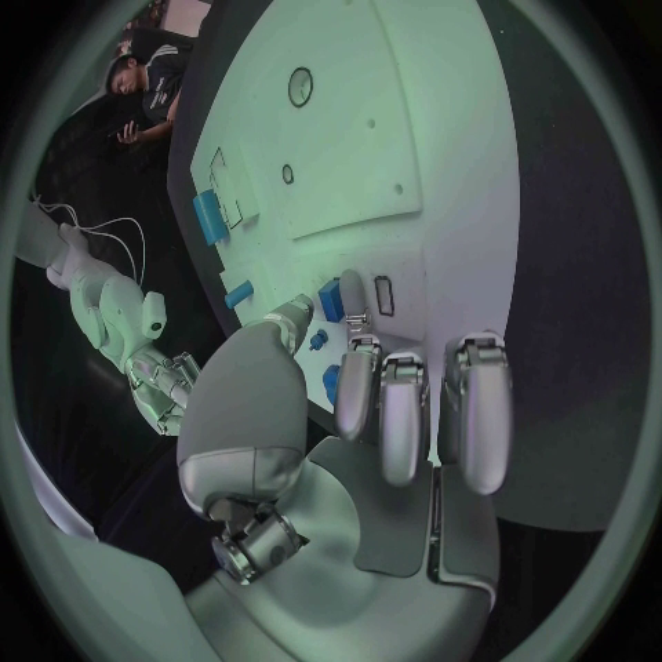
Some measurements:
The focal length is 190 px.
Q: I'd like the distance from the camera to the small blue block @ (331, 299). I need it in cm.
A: ~13.3 cm
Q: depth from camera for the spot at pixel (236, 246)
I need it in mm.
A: ~235 mm
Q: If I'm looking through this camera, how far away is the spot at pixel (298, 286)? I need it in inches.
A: ~7.3 in
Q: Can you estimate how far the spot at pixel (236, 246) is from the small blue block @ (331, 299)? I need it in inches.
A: ~7.4 in
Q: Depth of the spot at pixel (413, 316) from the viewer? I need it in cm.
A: ~12.1 cm
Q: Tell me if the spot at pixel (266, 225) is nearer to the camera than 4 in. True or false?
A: false
